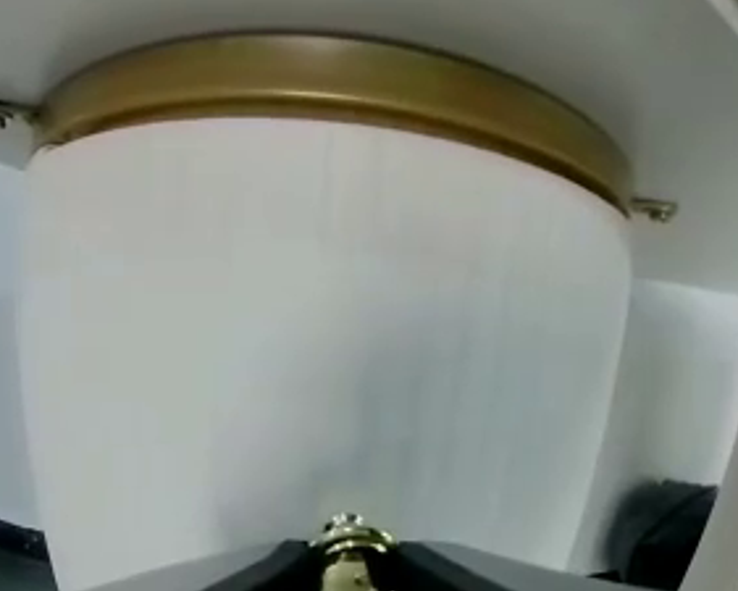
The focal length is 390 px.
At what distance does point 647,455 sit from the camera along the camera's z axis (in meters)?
0.680

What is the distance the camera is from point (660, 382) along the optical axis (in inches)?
26.64

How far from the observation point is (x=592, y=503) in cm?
66.7

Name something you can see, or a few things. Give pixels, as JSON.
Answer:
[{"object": "drawer", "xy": [305, 348]}]

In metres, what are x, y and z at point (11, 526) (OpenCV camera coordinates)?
(-0.795, 0.483, 0.595)

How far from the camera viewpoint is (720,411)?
701 mm

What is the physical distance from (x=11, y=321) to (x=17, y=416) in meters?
0.192

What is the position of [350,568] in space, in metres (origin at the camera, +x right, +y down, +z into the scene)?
(-0.004, 0.068, 0.085)

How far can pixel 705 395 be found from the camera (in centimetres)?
69.4

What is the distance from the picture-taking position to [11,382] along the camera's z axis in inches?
23.61

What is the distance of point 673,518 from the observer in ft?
1.859

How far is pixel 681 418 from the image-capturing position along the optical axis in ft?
2.251
